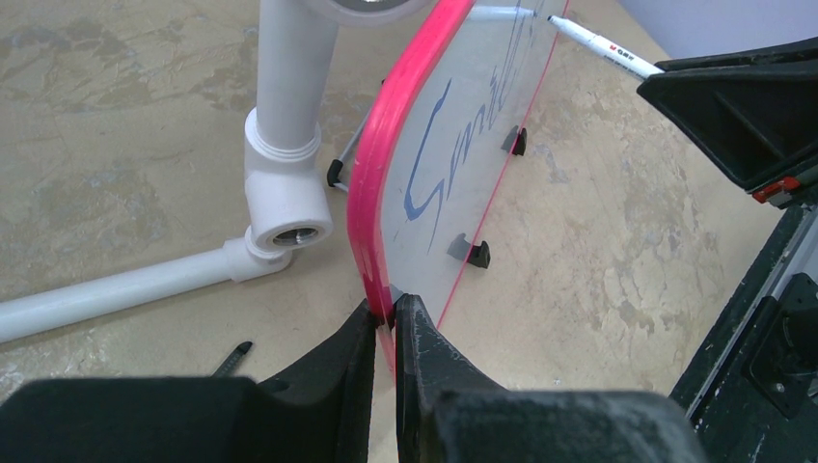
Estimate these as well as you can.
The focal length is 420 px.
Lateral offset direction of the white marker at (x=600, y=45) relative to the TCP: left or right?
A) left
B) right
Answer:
B
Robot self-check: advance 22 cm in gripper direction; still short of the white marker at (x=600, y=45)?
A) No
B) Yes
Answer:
A
